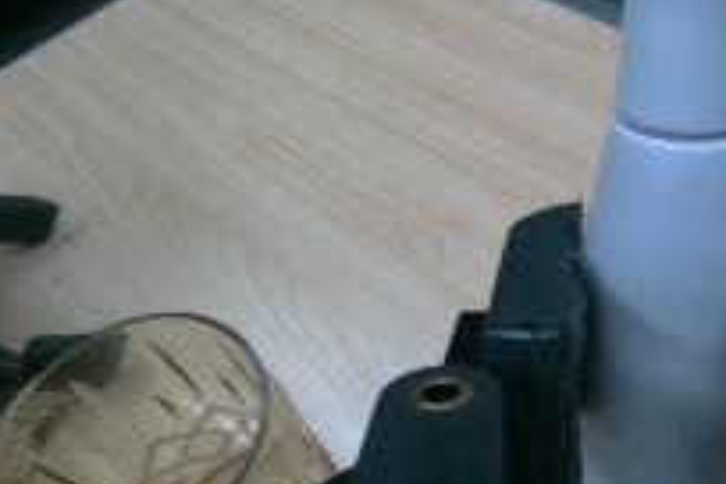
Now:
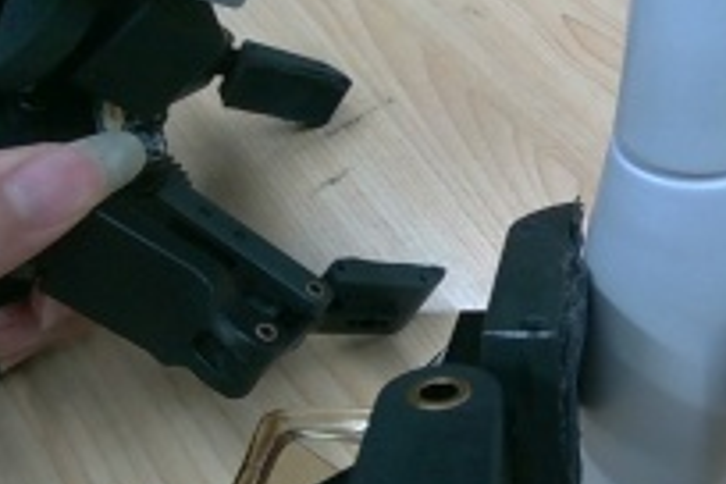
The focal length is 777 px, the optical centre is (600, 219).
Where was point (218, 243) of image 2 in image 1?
out of view
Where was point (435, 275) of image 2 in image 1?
[123, 338]
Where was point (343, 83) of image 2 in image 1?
[53, 209]
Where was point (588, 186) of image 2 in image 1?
[254, 254]
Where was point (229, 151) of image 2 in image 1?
out of view
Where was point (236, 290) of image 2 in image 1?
out of view
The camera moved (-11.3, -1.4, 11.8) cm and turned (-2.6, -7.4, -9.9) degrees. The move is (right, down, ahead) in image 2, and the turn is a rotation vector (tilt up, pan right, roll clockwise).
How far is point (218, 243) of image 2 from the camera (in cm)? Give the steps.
In image 1: out of view, so can't triangulate
Estimated depth: about 19.2 cm
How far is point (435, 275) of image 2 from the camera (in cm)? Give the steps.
In image 1: (123, 338)
Lens distortion: small
Without the rotation = (123, 338) rotated by (2.6, 7.4, 9.9) degrees = (244, 226)
Shift in x = 244 - 435 = -191 px
Pixels from centre = 244 - 600 = -356 px
Depth = (focal length * move right - pixels from centre * move ahead) / shift = (777 * (-11.3) - (-356) * 11.8) / (-191) = (-8780.1 - (-4200.8)) / (-191) = -4579.3 / (-191) = 24.0 cm
